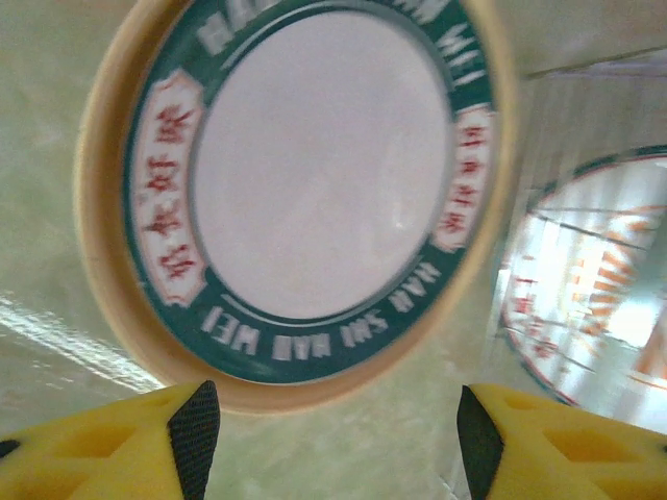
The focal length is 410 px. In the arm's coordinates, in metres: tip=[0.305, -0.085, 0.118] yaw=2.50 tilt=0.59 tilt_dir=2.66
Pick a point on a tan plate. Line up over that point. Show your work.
Tan plate: pixel (115, 276)
Where the gripper would land: (225, 255)
Error right in the image: about -0.039 m
Error up in the image: about 0.007 m (measured parallel to the ground, though from here the point appears below the landing spot)
Image right, in the arm's axes = (cos(yaw), sin(yaw)) = (cos(2.50), sin(2.50)) = (-0.801, 0.598)
Image up, in the arm's axes = (-sin(yaw), cos(yaw)) = (-0.598, -0.801)
Move = error right * image right + error up * image up = -0.039 * (-0.801, 0.598) + 0.007 * (-0.598, -0.801) = (0.027, -0.029) m
Goal = tip + move = (0.305, -0.085) + (0.027, -0.029) = (0.332, -0.114) m
Length of the move = sqrt(0.027^2 + (-0.029)^2) = 0.040 m
Lined up already (within 0.02 m)? 0.040 >= 0.02, so no
